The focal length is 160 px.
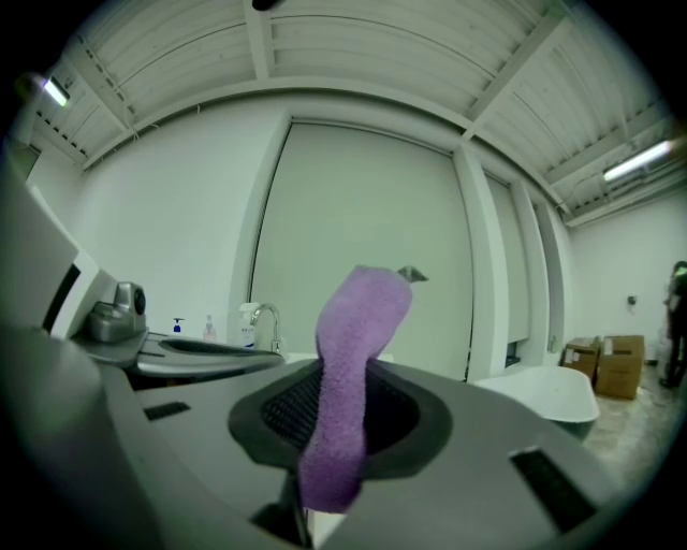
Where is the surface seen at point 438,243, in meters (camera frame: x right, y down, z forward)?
(0.667, -0.239, 1.058)

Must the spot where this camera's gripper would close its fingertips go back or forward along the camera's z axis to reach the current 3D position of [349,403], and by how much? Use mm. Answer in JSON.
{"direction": "back", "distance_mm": 25}

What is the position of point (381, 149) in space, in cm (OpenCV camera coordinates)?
(29.0, -101.9, 109.3)

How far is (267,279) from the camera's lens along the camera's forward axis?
2.781 feet

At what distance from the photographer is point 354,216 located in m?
0.97

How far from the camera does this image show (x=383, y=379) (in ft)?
0.24

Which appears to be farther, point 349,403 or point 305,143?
point 305,143

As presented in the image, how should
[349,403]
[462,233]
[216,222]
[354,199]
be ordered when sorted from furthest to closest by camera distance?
[462,233] > [354,199] > [216,222] > [349,403]

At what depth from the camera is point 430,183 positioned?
112.7 centimetres

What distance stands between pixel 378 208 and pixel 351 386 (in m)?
1.08

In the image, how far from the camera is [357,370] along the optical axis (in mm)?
83

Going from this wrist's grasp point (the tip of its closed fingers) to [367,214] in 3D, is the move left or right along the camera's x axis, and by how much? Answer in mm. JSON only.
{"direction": "right", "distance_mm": 148}

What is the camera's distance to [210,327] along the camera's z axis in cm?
53.7

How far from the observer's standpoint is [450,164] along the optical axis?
121.7 centimetres

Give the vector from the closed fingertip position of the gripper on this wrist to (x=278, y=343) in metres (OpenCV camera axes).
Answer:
(-0.252, 0.204, 0.469)

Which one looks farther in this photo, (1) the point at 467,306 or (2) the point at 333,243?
(1) the point at 467,306

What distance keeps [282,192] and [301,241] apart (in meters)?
0.36

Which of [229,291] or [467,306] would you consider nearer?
[229,291]

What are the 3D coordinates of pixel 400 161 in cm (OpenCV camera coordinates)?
(44.5, -92.4, 110.6)

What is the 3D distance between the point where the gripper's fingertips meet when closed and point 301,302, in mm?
797

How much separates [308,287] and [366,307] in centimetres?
80.7

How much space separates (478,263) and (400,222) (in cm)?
69.9

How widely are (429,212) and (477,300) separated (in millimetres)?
757

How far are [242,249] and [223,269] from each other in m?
0.13

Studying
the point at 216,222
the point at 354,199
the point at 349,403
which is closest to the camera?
the point at 349,403

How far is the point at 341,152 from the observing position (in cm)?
103.0

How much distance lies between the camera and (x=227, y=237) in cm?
67.8
